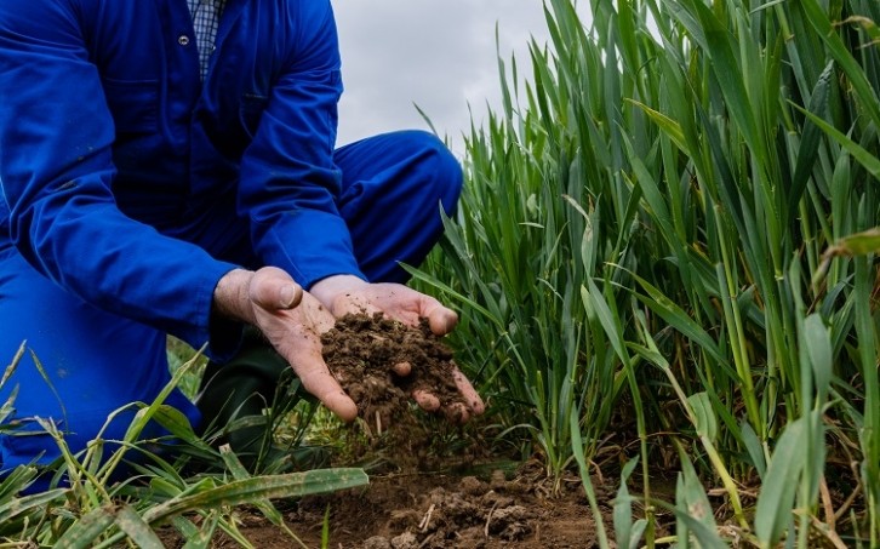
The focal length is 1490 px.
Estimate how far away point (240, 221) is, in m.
1.69
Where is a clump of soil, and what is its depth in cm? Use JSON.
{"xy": [386, 388], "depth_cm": 124.0}
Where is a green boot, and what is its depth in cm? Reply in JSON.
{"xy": [253, 406], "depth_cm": 161.8}
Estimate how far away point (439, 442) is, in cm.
133.0
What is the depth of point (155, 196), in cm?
160.0
